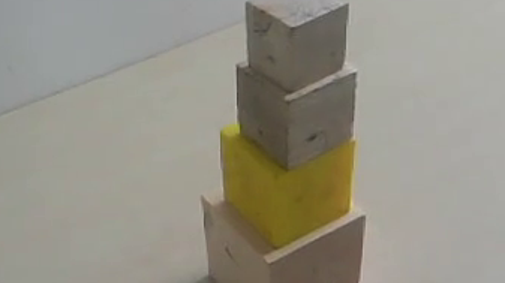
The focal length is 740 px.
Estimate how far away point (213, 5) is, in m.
0.816
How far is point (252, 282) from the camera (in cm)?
48.7
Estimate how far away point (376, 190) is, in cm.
61.0
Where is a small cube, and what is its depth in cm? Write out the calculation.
Position in the image: (294, 23)
Endpoints: (248, 37), (346, 37)
Span in the image = 346 - 248 = 98 px
Physical span ≈ 5.3 cm
Distance = focal length · physical span / span in the image = 740 · 5.3 / 98 = 40.0 cm
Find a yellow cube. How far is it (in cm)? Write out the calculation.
Position in the image: (288, 204)
Endpoints: (223, 182), (351, 198)
Span in the image = √((351 - 223)² + (198 - 182)²) = 129 px
Physical span ≈ 8.2 cm
Distance = focal length · physical span / span in the image = 740 · 8.2 / 129 = 47.0 cm
